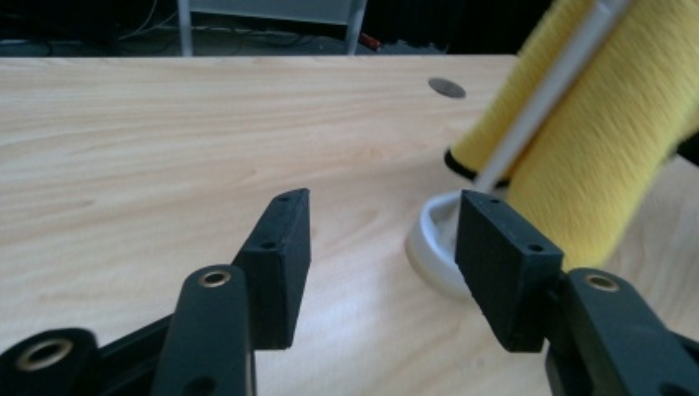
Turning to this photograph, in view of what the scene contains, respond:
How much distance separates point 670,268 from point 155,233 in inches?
15.15

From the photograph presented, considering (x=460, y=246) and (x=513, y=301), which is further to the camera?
(x=460, y=246)

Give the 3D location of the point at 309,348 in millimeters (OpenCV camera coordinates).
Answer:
(-20, 75, 178)

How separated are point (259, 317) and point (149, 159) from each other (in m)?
0.210

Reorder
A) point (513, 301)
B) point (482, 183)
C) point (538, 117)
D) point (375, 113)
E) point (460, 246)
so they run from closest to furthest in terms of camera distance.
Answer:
point (513, 301), point (460, 246), point (538, 117), point (482, 183), point (375, 113)

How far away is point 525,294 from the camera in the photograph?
0.238 ft

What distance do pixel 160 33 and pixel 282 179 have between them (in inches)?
69.95

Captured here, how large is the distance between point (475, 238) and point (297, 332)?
0.407 feet

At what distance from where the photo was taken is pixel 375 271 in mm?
221

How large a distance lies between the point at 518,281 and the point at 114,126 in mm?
284

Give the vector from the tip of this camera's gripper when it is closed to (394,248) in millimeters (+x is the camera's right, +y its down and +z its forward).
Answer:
(20, 25, 124)

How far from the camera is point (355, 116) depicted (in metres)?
0.343

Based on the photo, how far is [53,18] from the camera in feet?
4.055

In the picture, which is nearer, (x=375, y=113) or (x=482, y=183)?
(x=482, y=183)

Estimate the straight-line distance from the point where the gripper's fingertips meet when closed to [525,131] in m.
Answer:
0.082

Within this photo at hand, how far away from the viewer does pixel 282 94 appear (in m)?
0.340

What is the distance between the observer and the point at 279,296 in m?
0.076

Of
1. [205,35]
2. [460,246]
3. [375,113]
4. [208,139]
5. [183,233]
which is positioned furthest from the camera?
[205,35]

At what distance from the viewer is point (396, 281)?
219mm

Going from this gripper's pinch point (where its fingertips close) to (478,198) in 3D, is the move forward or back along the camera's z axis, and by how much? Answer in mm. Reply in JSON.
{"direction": "back", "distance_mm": 19}

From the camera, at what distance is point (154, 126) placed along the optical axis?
0.267m

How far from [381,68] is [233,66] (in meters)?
0.176

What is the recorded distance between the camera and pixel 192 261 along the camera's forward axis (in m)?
0.196

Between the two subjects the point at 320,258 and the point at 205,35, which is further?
the point at 205,35

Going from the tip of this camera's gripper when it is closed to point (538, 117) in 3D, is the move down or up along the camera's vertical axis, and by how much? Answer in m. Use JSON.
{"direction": "up", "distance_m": 0.041}

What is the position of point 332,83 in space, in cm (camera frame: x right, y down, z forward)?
(-1.9, -12.2, 37.9)

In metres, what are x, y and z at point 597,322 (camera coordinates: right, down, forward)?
(0.039, 0.019, 0.056)
